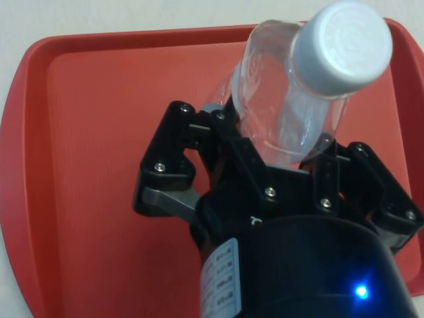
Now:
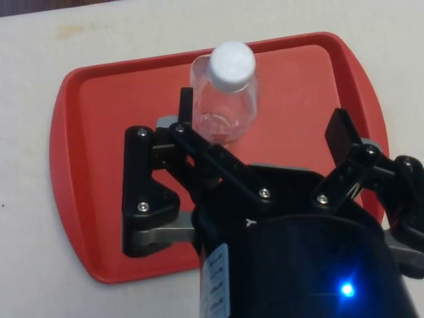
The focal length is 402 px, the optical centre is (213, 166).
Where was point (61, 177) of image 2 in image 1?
[13, 191]
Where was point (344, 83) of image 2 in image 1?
[406, 88]
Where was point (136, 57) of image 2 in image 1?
[132, 29]
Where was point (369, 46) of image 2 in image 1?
out of view
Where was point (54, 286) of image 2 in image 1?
out of view
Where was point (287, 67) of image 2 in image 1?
hidden
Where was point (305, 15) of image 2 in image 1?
out of view
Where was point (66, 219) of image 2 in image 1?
[16, 253]
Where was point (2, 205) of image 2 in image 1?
out of view
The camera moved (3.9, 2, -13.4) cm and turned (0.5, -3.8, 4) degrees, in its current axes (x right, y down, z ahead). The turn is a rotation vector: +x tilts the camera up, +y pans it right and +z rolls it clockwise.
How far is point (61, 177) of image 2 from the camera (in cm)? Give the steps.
In image 1: (13, 191)
Lens distortion: small
With the camera's turn undone = (13, 191) rotated by (-0.5, 3.8, -4) degrees = (47, 206)
Shift in y = 206 - 177 = 29 px
Pixels from centre = 206 - 166 = 40 px
Depth = (focal length × move down - pixels from centre × move ahead) / shift = (402 × 2 - 40 × (-13.4)) / 29 = (804 - (-536)) / 29 = 1340 / 29 = 46.2 cm
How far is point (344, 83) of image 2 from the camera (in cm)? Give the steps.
In image 1: (406, 88)
Lens distortion: small
With the camera's turn undone = (406, 88) rotated by (-0.5, 3.8, -4) degrees = (433, 74)
Shift in x = 433 - 344 = 89 px
Pixels from centre = 433 - 213 = 220 px
Depth = (focal length × move right - pixels from centre × move ahead) / shift = (402 × 3.9 - 220 × (-13.4)) / 89 = (1567.8 - (-2948)) / 89 = 4515.8 / 89 = 50.7 cm
